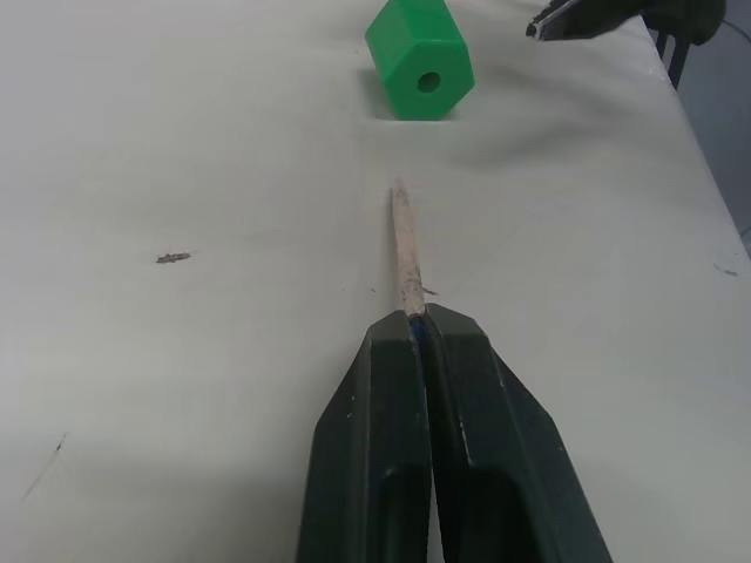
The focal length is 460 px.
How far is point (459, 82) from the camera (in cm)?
14.5
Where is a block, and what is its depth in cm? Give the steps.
Pixel: (419, 60)
Edges: (376, 72), (464, 43)
Size in pixels = sqrt((464 - 376)^2 + (72 - 43)^2) = 93 px
Physical size: about 2.8 cm
Distance from the camera = focal length * physical size / size in pixels = 460 * 2.8 / 93 = 13.8 cm
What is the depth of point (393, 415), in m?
0.062
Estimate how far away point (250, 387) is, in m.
0.093
